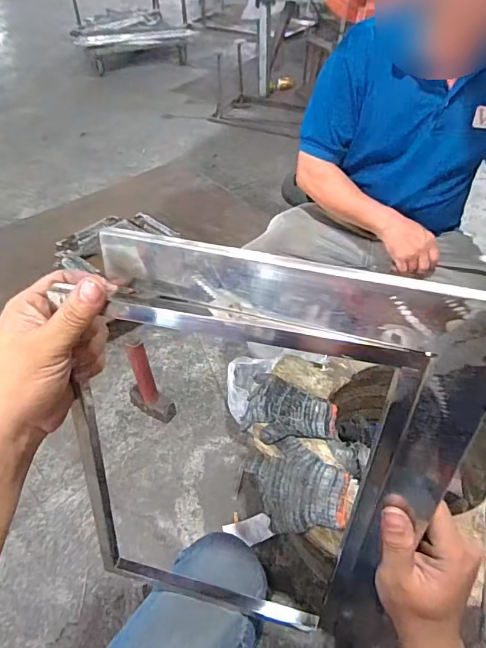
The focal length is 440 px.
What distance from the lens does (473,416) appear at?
0.27 meters

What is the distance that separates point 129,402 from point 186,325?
33.9 cm

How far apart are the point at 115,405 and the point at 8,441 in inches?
41.39

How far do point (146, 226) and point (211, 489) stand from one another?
3.178 feet

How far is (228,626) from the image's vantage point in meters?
0.45

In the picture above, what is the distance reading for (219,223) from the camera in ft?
5.87

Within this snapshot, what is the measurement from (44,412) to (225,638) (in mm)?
331

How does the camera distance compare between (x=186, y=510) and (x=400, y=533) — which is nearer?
(x=400, y=533)

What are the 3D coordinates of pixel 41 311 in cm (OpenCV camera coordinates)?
(-14.1, -0.8, 29.9)

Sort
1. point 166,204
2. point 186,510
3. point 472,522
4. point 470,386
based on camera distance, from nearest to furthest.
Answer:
point 470,386 → point 472,522 → point 186,510 → point 166,204

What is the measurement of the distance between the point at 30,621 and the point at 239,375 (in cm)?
72.6

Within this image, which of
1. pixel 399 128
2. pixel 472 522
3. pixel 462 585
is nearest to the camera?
pixel 462 585

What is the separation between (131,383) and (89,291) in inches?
43.63

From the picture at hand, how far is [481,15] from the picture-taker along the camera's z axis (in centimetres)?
80.6

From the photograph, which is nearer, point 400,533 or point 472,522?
point 400,533

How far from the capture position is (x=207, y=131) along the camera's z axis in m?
2.66

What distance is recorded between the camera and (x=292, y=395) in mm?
838

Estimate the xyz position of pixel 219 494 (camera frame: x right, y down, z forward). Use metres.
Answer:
(-0.062, 0.434, 1.088)

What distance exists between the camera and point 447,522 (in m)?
0.33

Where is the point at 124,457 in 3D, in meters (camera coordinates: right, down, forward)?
(-0.326, 0.367, 1.164)

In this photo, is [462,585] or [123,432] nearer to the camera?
[462,585]

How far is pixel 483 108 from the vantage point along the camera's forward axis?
92.4 cm

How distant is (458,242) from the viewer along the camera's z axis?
107.0 centimetres
